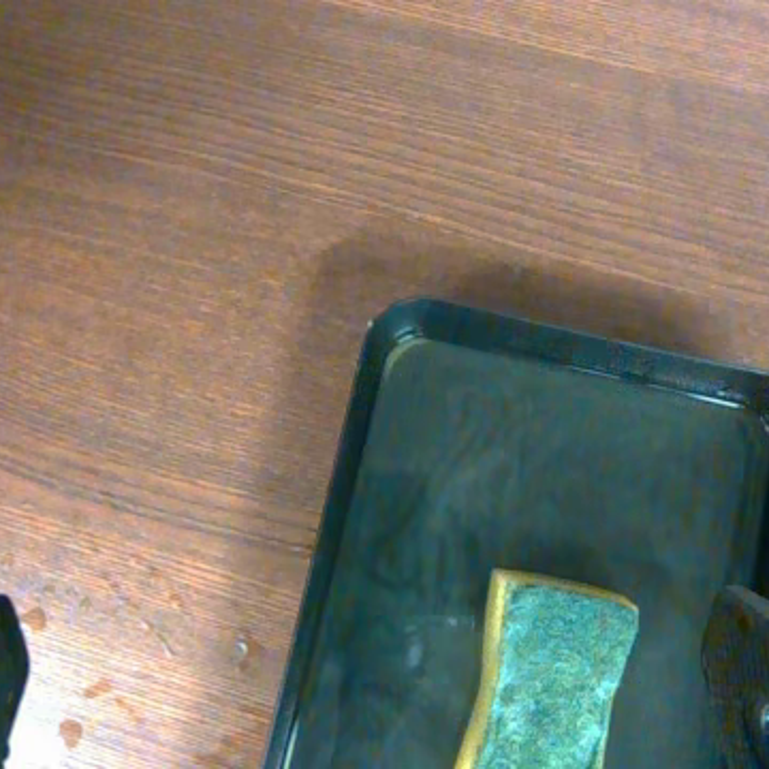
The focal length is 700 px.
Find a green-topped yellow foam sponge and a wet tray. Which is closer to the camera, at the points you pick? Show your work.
Green-topped yellow foam sponge: at (560, 622), depth ~ 26.9 cm
Wet tray: at (592, 460), depth ~ 30.5 cm
Depths: 26.9 < 30.5
Closer: green-topped yellow foam sponge
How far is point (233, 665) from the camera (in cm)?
29.8
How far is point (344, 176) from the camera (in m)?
0.335
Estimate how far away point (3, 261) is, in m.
0.333
